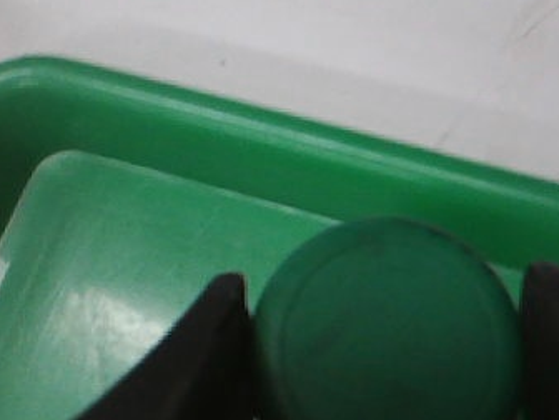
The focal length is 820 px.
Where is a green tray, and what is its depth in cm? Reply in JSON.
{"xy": [187, 187], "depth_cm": 23.5}
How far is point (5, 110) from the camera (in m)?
0.224
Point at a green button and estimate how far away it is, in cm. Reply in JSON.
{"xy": [390, 335], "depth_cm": 11.1}
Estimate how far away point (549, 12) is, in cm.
25.3
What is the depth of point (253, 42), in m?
0.253
